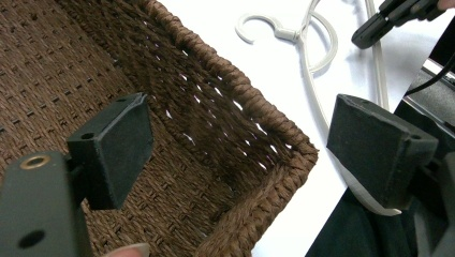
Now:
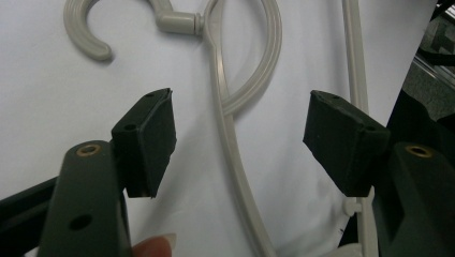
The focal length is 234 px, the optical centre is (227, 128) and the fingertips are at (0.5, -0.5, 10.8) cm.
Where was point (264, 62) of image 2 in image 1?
[327, 56]
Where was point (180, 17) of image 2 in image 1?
[288, 30]
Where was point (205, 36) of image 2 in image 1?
[299, 40]
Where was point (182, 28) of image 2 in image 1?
[288, 36]
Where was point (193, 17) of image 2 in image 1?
[294, 31]
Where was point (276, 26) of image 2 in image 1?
[334, 41]
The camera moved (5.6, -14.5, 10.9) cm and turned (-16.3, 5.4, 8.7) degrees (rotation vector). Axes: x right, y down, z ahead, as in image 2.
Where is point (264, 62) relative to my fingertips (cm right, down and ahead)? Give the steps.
In image 1: (327, 56)
Lens distortion: small
Corrected for the turn = (327, 56) rotated by (16.3, -5.4, -8.7) degrees = (296, -37)
Parallax in y = -37 - 62 = -99 px
Pixels from centre = -37 - 128 = -165 px
Depth = (focal length × move down - pixels from centre × move ahead) / parallax = (234 × (-14.5) - (-165) × 10.9) / (-99) = (-3393 - (-1798.5)) / (-99) = -1594.5 / (-99) = 16.1 cm
Right of the camera = (x - centre x) × depth / focal length = (264 - 227) × 16.1 / 234 = 2.5 cm
Down from the camera = (y - centre y) × depth / focal length = (62 - 128) × 16.1 / 234 = -4.5 cm
Offset = (right, down, depth) - fingertips = (2.5, -4.5, 16.1) - (0.5, -0.5, 10.8) = (2.0, -4.0, 5.3) cm
Would closing now pinch that exact spot? no
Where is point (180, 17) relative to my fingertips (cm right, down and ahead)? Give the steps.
In image 1: (288, 30)
Lens distortion: small
Corrected for the turn = (288, 30) rotated by (16.3, -5.4, -8.7) degrees = (251, -67)
Parallax in y = -67 - 17 = -84 px
Pixels from centre = -67 - 128 = -195 px
Depth = (focal length × move down - pixels from centre × move ahead) / parallax = (234 × (-14.5) - (-195) × 10.9) / (-84) = (-3393 - (-2125.5)) / (-84) = -1267.5 / (-84) = 15.1 cm
Right of the camera = (x - centre x) × depth / focal length = (180 - 227) × 15.1 / 234 = -3.0 cm
Down from the camera = (y - centre y) × depth / focal length = (17 - 128) × 15.1 / 234 = -7.2 cm
Offset = (right, down, depth) - fingertips = (-3.0, -7.2, 15.1) - (0.5, -0.5, 10.8) = (-3.5, -6.7, 4.3) cm
Would closing now pinch that exact spot? no
